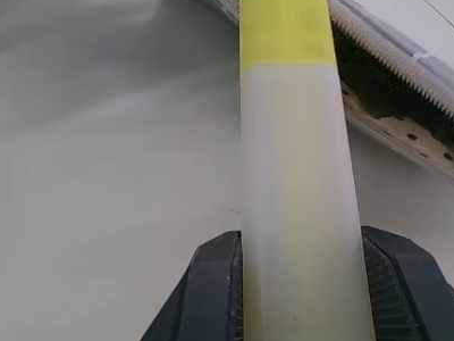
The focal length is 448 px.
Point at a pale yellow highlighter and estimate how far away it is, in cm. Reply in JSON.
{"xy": [301, 199], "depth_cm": 9.1}
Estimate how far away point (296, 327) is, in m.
0.080
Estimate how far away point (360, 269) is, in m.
0.084
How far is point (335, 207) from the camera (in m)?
0.090
